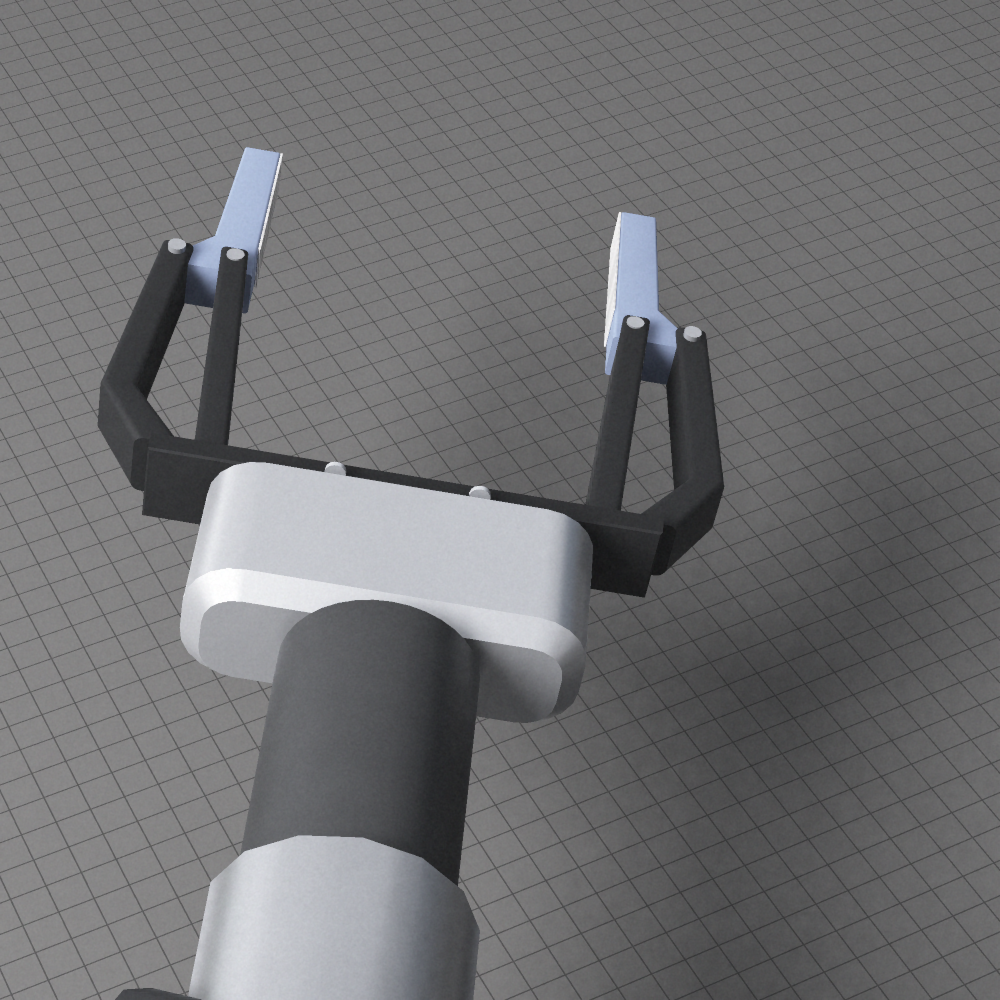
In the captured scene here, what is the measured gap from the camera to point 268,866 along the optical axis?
504mm

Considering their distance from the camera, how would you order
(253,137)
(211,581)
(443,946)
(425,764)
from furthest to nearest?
(253,137), (211,581), (425,764), (443,946)

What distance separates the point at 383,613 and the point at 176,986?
0.13m

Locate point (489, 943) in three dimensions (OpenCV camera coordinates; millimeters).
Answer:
(-3, 110, 643)

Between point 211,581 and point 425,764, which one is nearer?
point 425,764

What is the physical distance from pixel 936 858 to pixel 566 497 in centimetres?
16.5

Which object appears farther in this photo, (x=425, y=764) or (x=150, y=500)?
(x=150, y=500)

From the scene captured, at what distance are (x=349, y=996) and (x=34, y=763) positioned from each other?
0.762 ft

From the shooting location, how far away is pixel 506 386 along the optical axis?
802 millimetres

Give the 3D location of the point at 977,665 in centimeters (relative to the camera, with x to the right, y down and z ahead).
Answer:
(13.1, 4.5, 71.2)

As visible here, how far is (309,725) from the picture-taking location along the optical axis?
0.54 m

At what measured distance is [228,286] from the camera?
25.65 inches

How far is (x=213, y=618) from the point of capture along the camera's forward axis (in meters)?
0.57

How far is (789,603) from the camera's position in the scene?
2.396ft

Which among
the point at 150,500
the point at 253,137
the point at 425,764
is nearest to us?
the point at 425,764

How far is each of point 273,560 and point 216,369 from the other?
0.242 ft

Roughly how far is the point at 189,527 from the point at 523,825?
149mm

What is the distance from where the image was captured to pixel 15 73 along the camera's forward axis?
0.93m

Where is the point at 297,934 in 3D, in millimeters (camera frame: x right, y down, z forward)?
(-38, 82, 488)

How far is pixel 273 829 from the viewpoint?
52.0cm

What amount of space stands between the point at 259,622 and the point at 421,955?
0.11m

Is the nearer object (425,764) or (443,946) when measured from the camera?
(443,946)

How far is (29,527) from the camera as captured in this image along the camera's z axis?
75.7 centimetres
